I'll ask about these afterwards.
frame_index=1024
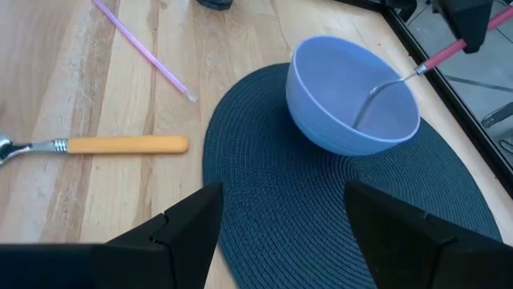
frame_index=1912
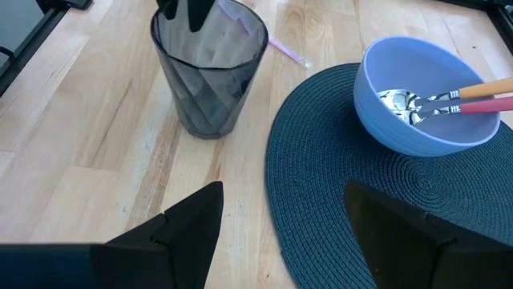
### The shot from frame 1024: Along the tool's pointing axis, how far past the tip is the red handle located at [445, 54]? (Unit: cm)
17.0

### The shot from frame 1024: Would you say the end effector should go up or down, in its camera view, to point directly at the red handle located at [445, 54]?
up

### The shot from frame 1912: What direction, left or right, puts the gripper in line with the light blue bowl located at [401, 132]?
right

